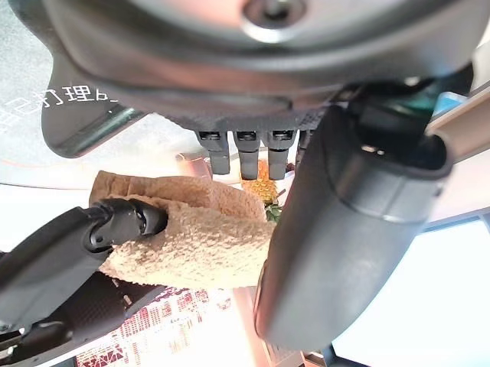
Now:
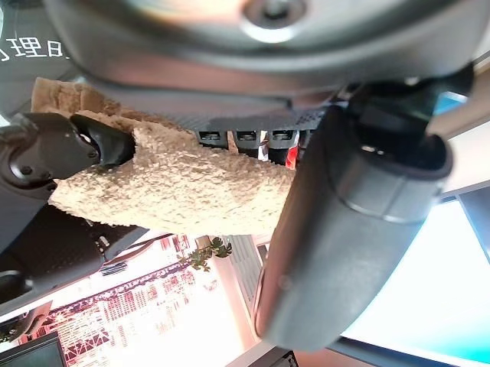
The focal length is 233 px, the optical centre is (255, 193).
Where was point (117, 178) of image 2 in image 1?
[153, 245]
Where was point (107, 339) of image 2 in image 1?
[121, 356]
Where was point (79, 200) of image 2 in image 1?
[120, 263]
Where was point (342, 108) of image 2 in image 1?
on the gripper
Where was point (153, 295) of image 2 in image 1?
[167, 312]
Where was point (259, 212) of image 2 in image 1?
hidden
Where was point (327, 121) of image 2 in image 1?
on the gripper
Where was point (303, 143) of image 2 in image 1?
on the gripper
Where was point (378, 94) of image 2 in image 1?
on the gripper
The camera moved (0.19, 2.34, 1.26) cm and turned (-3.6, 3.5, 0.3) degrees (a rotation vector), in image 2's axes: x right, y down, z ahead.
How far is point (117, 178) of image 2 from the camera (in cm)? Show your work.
Same point in image 1: (153, 245)
Lens distortion: small
With the camera's turn undone = (153, 245) rotated by (3.6, -3.5, -0.3) degrees = (137, 232)
Disparity in y = 232 - 178 = 54 px
Pixels from centre = 232 - 193 = 39 px
Depth = (focal length × move down - pixels from centre × move ahead) / disparity = (233 × 2.34 - 39 × 1.26) / 54 = (545.22 - 49.14) / 54 = 496.08 / 54 = 9.2 cm
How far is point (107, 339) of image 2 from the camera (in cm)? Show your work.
Same point in image 1: (121, 356)
Lens distortion: small
With the camera's turn undone = (121, 356) rotated by (3.6, -3.5, -0.3) degrees = (108, 341)
Disparity in y = 341 - 339 = 2 px, too small to triangulate
Estimated depth ≈ 179.2 cm
